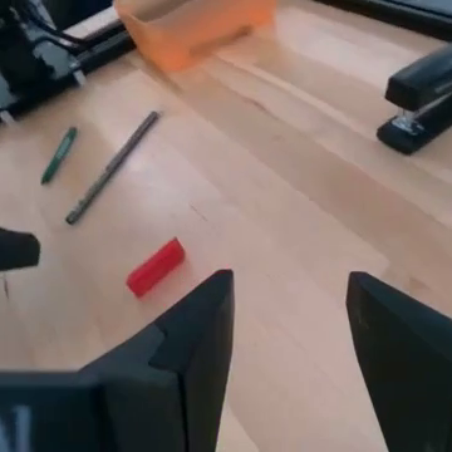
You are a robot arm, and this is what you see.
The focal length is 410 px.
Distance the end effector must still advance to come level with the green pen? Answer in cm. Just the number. 35.2
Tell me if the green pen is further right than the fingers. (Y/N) N
